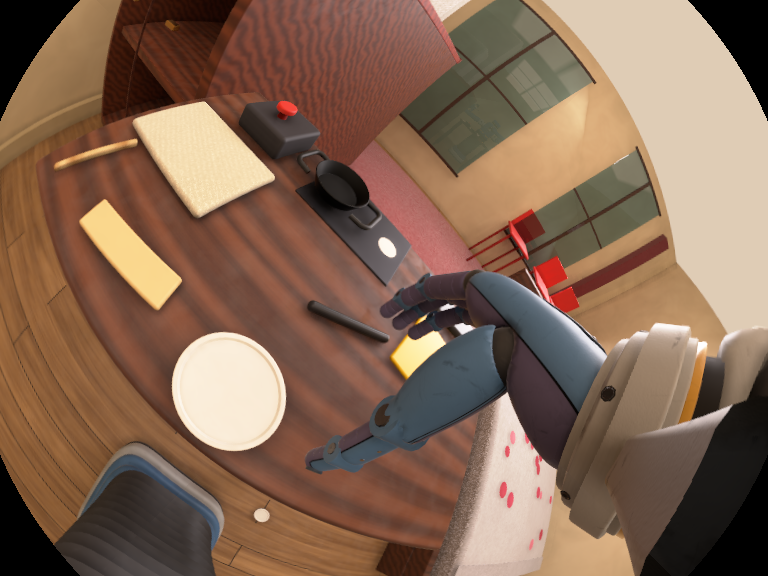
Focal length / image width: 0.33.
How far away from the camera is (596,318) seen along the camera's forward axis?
259.8cm

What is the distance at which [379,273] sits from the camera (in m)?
0.417

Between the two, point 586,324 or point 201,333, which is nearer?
point 201,333

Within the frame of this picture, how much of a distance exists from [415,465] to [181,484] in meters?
0.777

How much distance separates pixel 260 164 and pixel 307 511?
463mm

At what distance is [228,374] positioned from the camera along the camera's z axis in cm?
17.8

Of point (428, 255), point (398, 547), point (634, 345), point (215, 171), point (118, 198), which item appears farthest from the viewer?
point (428, 255)

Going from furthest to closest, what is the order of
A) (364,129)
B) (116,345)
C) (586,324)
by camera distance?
(586,324)
(364,129)
(116,345)

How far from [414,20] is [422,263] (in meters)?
0.944

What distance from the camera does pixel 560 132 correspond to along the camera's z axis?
183.5 centimetres

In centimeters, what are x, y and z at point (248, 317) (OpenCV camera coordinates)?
(-14.8, 3.2, 24.8)

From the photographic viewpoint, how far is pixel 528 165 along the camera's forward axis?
2213mm

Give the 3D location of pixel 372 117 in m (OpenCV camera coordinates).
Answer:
(-0.072, -1.070, 1.335)

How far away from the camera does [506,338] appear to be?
79 millimetres

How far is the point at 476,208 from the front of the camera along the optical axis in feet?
9.060

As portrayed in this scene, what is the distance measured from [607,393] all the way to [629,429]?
1.2 centimetres

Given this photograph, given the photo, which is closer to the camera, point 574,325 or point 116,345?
point 574,325

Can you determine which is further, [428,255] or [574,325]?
[428,255]

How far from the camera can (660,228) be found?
172.1 cm

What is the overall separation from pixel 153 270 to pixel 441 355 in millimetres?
275

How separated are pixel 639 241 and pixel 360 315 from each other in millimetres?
3695

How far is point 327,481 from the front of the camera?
219 mm

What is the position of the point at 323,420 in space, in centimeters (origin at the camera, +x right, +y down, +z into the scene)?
(-6.9, 15.0, 25.4)
